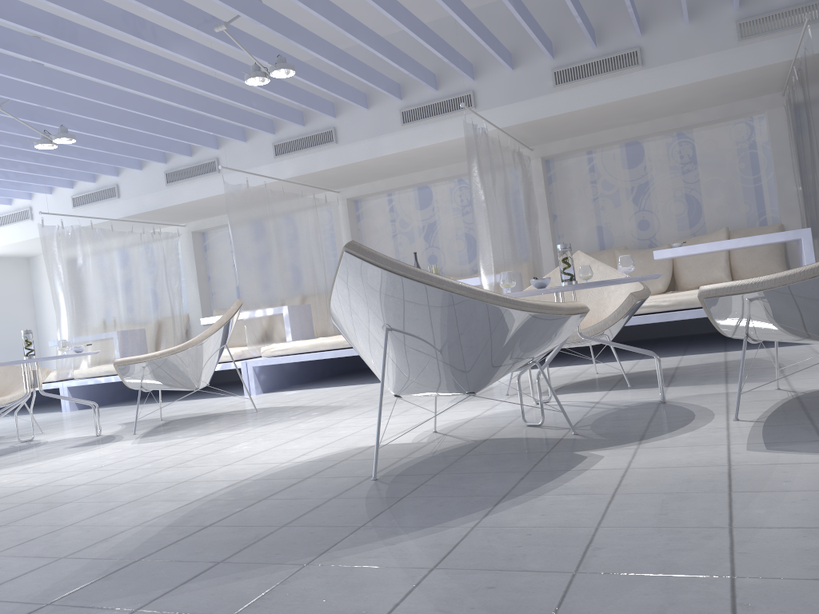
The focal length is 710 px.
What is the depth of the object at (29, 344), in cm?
446.1
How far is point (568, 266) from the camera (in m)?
3.05
